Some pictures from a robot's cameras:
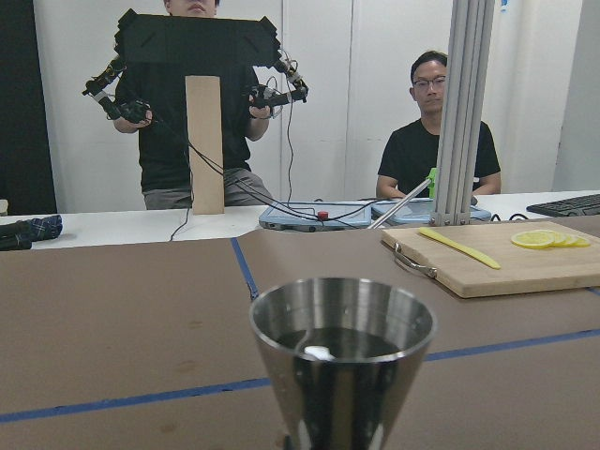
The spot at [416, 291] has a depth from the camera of 51.8 centimetres.
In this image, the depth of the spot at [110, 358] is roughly 37.7 centimetres.
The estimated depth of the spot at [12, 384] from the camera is 34.1 centimetres.
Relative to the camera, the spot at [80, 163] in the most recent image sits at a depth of 233.8 centimetres.
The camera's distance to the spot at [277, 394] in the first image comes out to 11.4 centimetres.
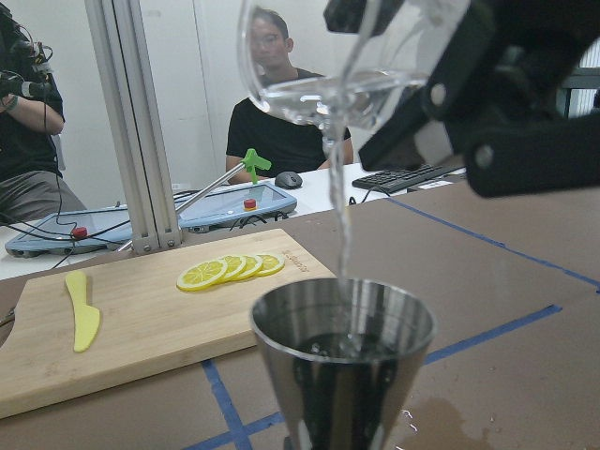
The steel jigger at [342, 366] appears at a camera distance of 9.4 centimetres.
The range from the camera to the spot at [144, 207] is 59.4 centimetres.
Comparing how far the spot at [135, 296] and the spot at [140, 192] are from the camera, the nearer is the spot at [135, 296].
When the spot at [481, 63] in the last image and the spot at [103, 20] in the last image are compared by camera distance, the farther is the spot at [103, 20] in the last image.
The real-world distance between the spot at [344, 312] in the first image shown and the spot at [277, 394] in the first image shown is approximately 3.5 centimetres.
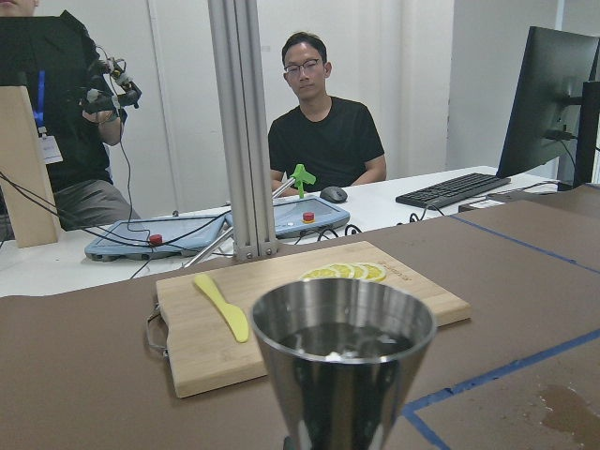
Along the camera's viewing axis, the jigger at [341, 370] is 9.5 centimetres out.
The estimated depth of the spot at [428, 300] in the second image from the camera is 45.3 centimetres.
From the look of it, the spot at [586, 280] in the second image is 47.0 centimetres from the camera.
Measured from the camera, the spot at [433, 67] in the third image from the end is 184.0 centimetres away.
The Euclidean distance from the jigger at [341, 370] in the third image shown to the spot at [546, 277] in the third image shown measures 59.0 centimetres.
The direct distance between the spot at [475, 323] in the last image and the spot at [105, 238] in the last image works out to 81.3 centimetres.
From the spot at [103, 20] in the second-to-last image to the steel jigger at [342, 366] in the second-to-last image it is 55.6 centimetres.
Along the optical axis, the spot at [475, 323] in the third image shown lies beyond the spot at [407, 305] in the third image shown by 36.6 centimetres.
